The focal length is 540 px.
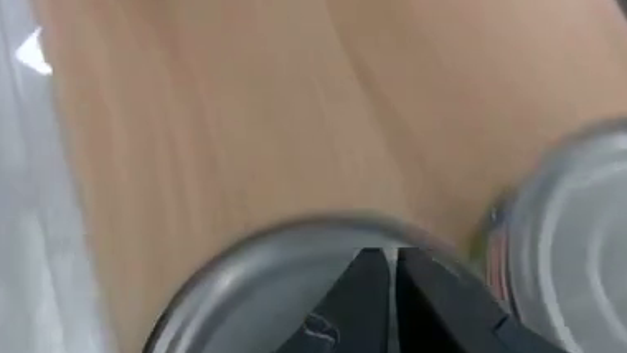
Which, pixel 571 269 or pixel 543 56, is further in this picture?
pixel 543 56

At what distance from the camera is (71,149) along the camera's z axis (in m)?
0.162

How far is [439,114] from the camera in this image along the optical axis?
6.92 inches

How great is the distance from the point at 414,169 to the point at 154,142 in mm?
80

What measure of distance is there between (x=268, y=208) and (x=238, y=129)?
0.027 meters

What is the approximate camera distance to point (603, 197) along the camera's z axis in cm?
13.5

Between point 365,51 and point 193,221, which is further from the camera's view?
point 365,51

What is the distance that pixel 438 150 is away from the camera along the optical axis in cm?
17.1

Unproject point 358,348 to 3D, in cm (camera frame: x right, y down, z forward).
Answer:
(0.6, 2.1, 6.5)

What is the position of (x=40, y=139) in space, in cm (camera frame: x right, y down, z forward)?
(-8.3, -1.1, 17.1)

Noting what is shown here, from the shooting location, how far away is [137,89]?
170 mm

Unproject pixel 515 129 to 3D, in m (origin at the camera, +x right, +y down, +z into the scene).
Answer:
(0.068, -0.016, 0.176)

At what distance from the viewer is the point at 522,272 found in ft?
0.410

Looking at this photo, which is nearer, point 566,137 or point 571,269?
point 571,269

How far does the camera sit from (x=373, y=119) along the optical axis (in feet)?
0.568

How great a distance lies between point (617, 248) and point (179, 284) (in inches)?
4.57

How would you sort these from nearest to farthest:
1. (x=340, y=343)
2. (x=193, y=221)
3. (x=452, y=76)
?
1. (x=340, y=343)
2. (x=193, y=221)
3. (x=452, y=76)

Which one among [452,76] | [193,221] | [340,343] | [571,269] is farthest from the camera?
[452,76]

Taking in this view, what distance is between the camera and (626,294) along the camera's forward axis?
129mm

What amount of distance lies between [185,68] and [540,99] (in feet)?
0.390

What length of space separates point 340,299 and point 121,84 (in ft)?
0.392

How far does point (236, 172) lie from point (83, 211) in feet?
0.145

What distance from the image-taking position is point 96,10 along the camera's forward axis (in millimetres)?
179
